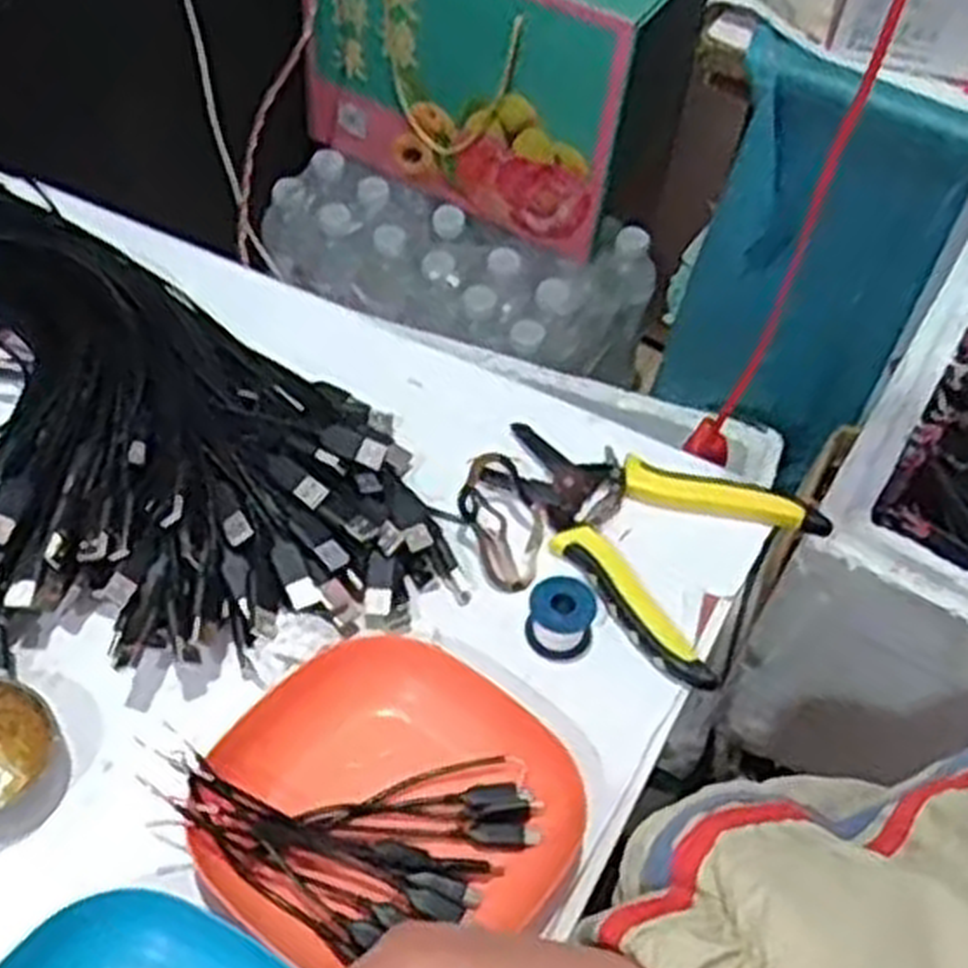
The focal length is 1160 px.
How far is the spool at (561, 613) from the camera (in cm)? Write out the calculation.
Edges: (561, 575), (561, 662)
Real span ≈ 4.0 cm
Apparent span = 662 - 575 = 87 px
Depth = focal length * real span / apparent span = 1160 * 4.0 / 87 = 53.3 cm
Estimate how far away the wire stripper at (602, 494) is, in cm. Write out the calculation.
Edges: (491, 487), (728, 662)
Real span ≈ 14.3 cm
Apparent span = sqrt((728 - 491)^2 + (662 - 487)^2) = 295 px
Depth = focal length * real span / apparent span = 1160 * 14.3 / 295 = 56.2 cm
